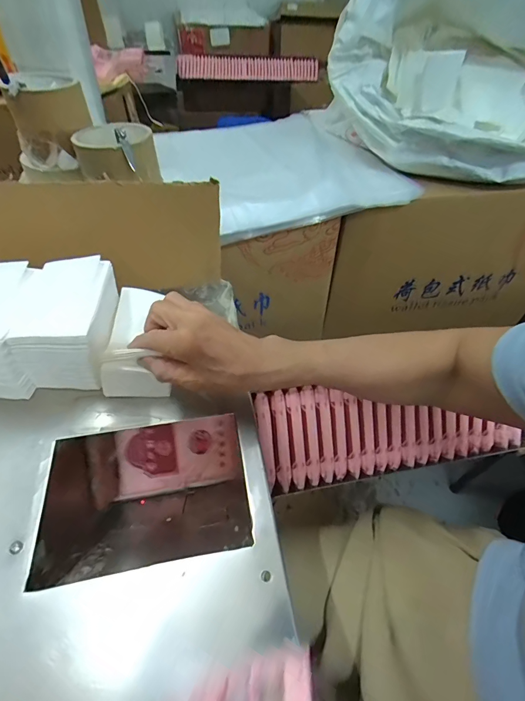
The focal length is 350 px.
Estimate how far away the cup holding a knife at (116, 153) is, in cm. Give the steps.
Opposite edges: (74, 150), (156, 153)
Physical size across the view: about 10.7 cm
Apparent size = sqrt((156 - 74)^2 + (153 - 150)^2) = 82 px
Distance from the camera = focal length * physical size / apparent size = 350 * 10.7 / 82 = 45.7 cm
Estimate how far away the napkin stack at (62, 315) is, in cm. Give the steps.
Opposite edges: (63, 260), (63, 389)
Physical size across the view: about 13.4 cm
Apparent size = 389 - 260 = 129 px
Distance from the camera = focal length * physical size / apparent size = 350 * 13.4 / 129 = 36.4 cm
